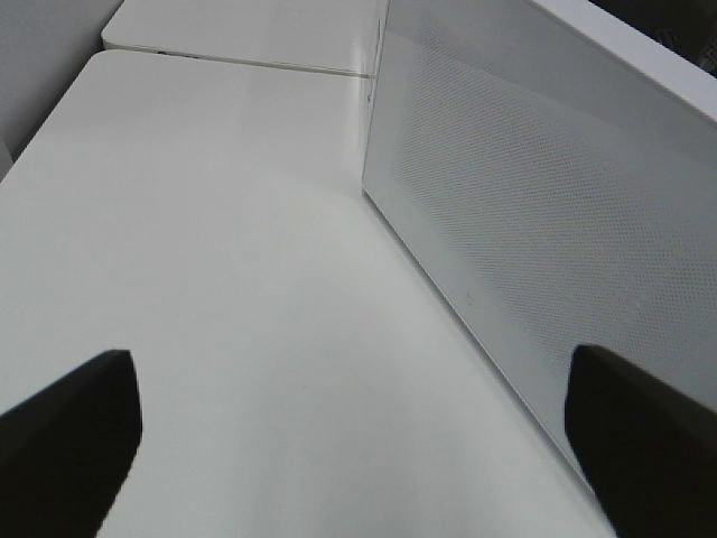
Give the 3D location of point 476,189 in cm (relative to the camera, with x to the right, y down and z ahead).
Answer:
(8.0, -3.6, 36.6)

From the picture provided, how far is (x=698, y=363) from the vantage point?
254 millimetres

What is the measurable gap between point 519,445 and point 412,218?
188 mm

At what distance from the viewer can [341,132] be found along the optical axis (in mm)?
592

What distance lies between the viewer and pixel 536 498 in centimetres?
34.5

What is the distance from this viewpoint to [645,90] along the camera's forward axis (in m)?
0.24

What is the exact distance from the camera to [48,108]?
23.87 inches

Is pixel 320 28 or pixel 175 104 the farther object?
pixel 320 28

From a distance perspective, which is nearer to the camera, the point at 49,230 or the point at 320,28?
the point at 49,230

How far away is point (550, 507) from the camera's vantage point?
0.34 metres

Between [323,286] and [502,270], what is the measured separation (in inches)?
5.84

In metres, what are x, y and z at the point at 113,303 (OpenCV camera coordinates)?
(-0.183, 0.044, 0.420)

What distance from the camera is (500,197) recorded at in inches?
13.69

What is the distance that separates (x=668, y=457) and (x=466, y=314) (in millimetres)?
341

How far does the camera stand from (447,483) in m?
0.35

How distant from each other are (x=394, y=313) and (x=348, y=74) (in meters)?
0.36

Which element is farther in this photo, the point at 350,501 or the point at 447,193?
the point at 447,193

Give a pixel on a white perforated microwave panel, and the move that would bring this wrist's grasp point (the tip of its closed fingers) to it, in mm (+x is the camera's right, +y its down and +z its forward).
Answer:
[538,224], offset (106, -43, 203)
